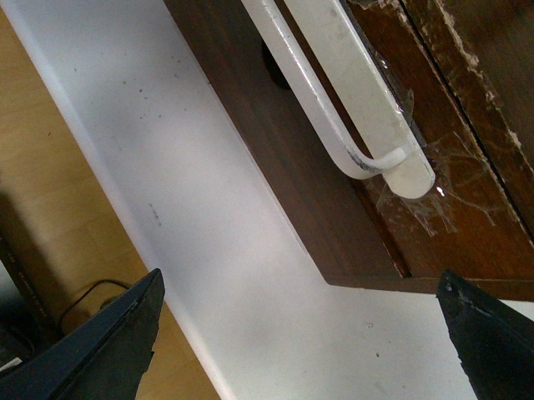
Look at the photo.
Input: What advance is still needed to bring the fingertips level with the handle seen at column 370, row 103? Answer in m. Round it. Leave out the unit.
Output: 0.09
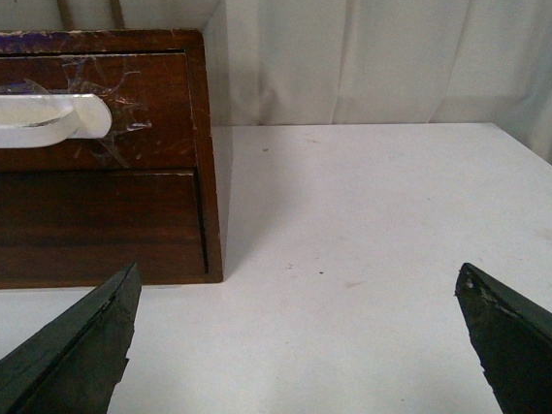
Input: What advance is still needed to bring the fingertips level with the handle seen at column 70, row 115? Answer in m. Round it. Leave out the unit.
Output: 0.16
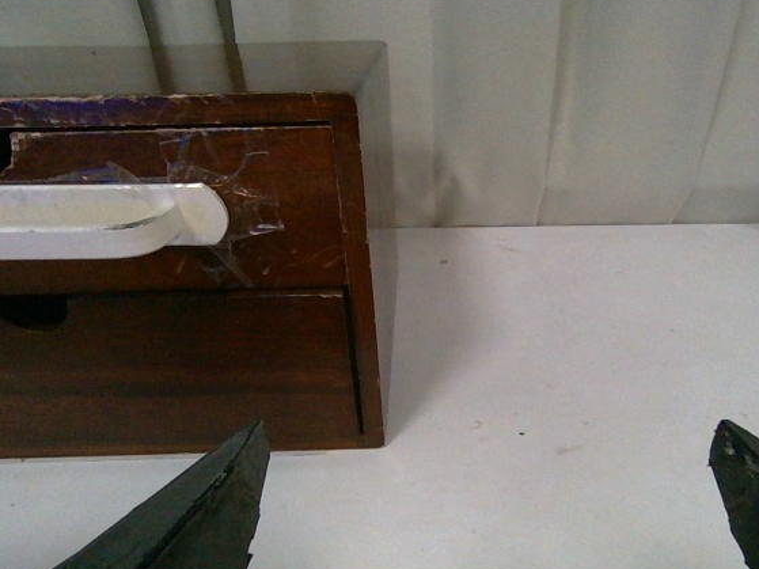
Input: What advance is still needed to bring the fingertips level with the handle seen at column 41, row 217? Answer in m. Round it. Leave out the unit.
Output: 0.16
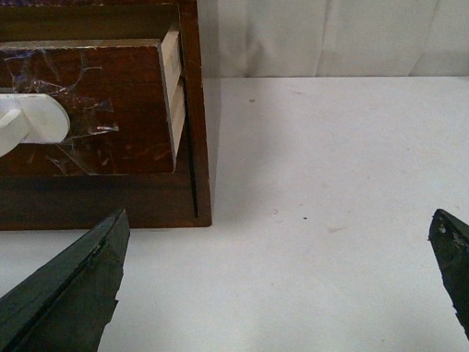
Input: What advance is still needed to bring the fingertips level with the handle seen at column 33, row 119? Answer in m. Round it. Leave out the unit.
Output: 0.10
